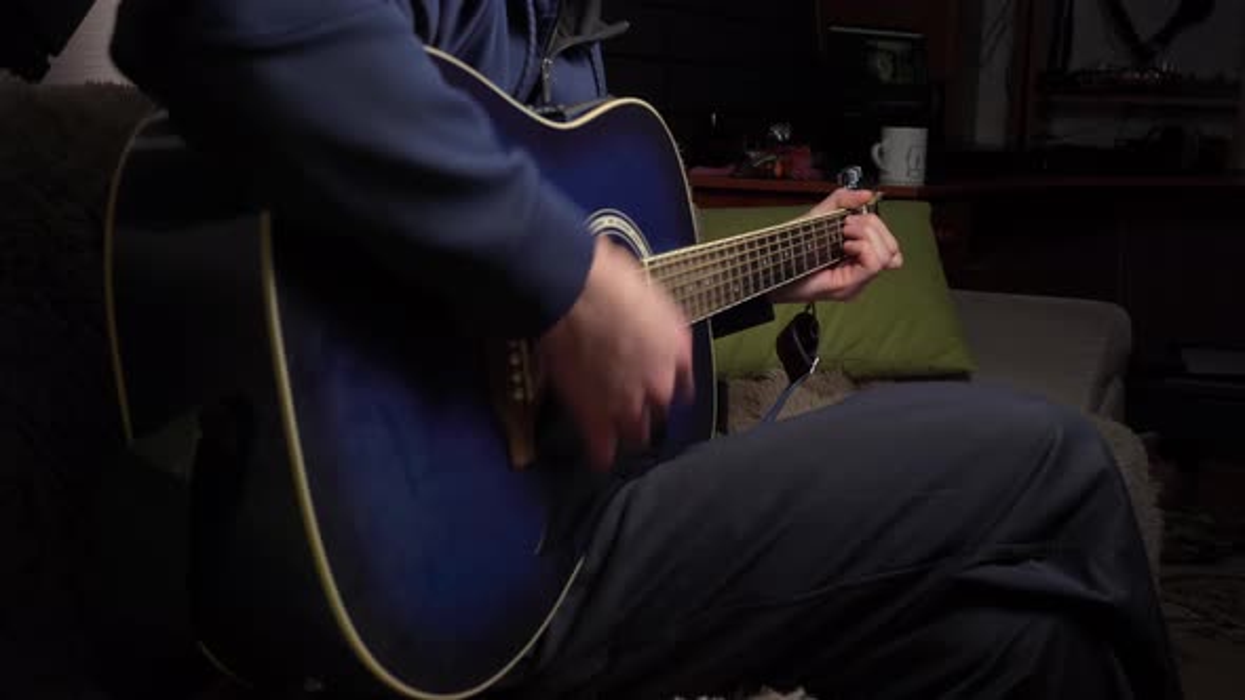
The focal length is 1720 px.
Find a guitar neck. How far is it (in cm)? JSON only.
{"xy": [748, 264], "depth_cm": 235.7}
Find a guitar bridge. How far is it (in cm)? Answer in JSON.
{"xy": [515, 397], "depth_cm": 187.9}
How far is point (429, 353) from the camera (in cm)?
179.2
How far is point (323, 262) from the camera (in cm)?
171.3
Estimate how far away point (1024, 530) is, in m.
1.983
